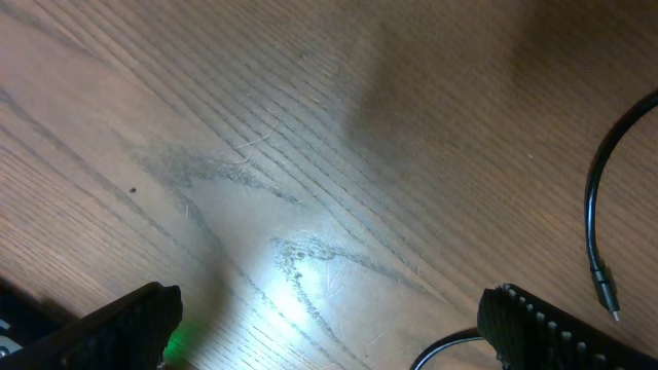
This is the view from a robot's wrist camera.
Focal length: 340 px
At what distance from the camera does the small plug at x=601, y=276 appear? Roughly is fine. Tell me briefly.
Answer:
Roughly 188 mm from the viewpoint.
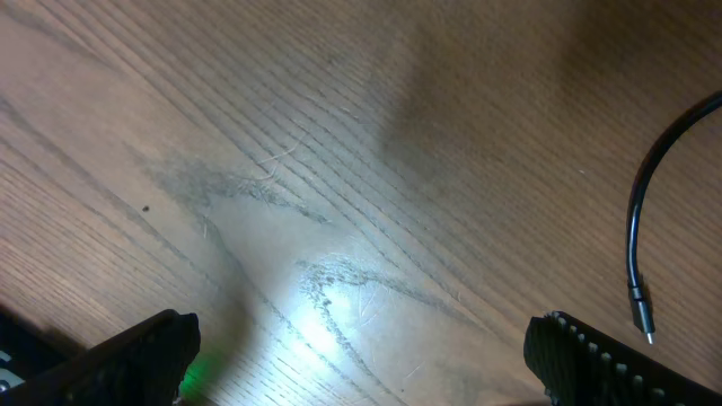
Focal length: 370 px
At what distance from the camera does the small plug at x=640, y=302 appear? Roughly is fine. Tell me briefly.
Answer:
Roughly 190 mm from the viewpoint.
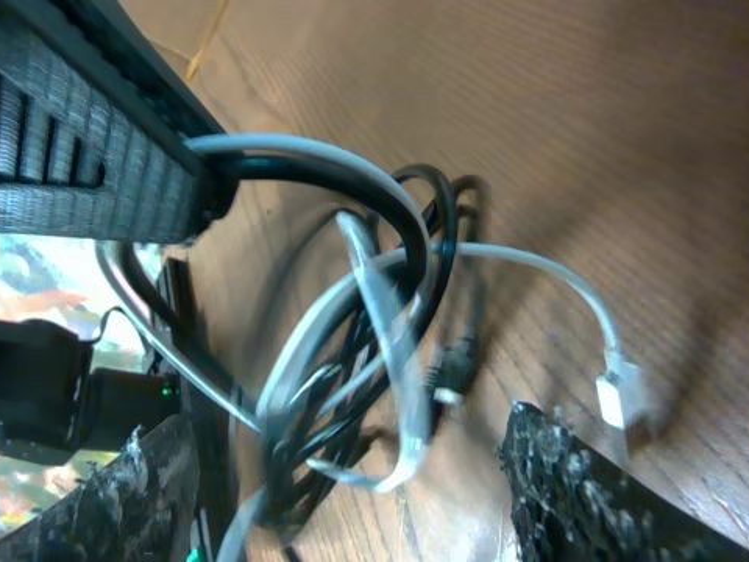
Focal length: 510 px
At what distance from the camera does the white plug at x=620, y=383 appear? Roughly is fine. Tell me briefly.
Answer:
Roughly 162 mm from the viewpoint.
